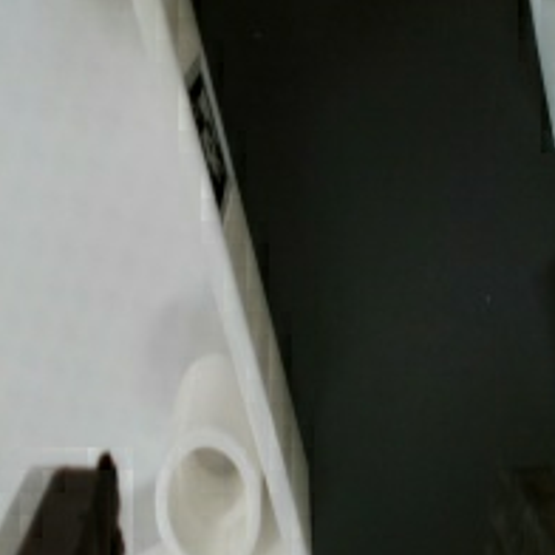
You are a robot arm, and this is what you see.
How far apart, point to point, are the spot at pixel column 128, row 145 and the spot at pixel column 49, row 369, in m? Round it. Tell me briefly. -> About 0.06 metres apart.
depth of the spot at pixel column 448, row 29
Measure in m. Round it. Tell me briefly. -> Depth: 0.14 metres.
How far does the camera sit from the spot at pixel column 128, row 145, in m? Round it. Tell me briefly. -> It's 0.14 metres away.
